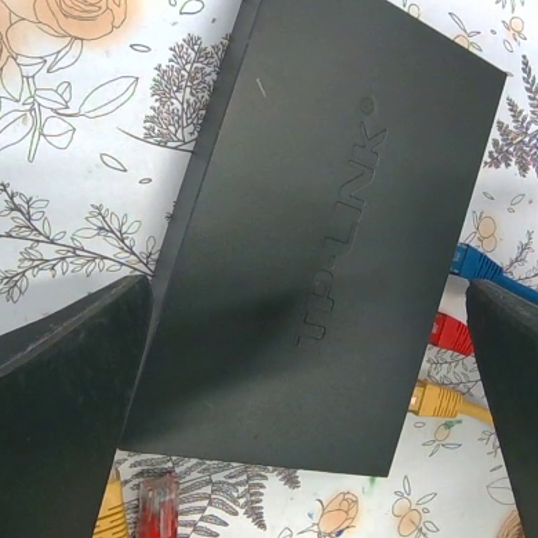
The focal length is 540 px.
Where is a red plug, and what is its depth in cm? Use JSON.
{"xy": [159, 494], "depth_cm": 18.3}
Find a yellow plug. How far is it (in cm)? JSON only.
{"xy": [435, 400], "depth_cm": 21.3}
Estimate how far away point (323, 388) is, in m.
0.18
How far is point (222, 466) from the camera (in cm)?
19.5
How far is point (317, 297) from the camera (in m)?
0.18
